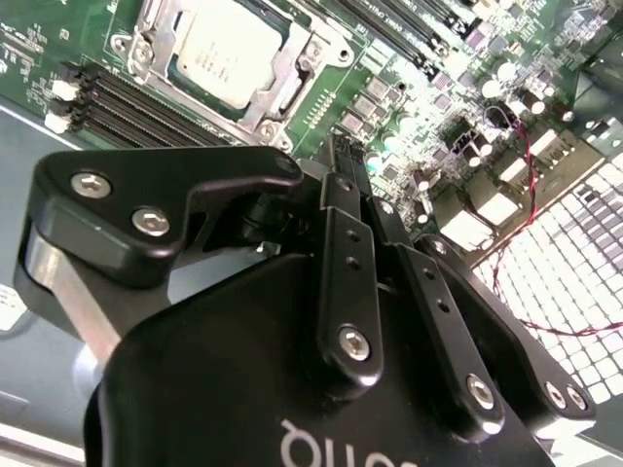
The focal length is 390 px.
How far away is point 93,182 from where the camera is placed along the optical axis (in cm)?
7.5

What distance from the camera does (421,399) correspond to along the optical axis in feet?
0.245

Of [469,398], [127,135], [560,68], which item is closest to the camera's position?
[469,398]

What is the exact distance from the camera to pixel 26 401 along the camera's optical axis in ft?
0.415

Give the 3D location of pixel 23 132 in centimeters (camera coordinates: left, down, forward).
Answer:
(15.3, -5.3, 20.5)

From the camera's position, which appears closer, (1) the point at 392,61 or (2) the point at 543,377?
(2) the point at 543,377

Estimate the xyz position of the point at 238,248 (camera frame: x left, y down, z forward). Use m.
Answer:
(0.021, 0.005, 0.113)

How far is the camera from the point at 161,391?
54 mm

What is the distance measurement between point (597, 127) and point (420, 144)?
0.080 m

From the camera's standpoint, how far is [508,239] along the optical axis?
7.81 inches

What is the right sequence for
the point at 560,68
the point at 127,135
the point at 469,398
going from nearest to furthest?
the point at 469,398 < the point at 560,68 < the point at 127,135

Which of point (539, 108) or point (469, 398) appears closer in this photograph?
point (469, 398)

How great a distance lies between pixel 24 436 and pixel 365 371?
11.6cm

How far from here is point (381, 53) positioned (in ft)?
0.608

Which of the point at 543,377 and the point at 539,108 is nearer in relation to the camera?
the point at 543,377

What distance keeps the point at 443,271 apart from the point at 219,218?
0.069m

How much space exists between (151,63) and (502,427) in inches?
8.04

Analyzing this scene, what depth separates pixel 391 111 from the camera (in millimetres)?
201

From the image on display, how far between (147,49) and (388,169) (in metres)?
0.139

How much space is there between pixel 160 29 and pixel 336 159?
108 mm

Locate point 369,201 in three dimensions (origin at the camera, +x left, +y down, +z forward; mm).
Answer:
(-21, -10, 134)

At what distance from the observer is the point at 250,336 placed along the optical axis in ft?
0.226

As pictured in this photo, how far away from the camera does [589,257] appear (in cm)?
15.5
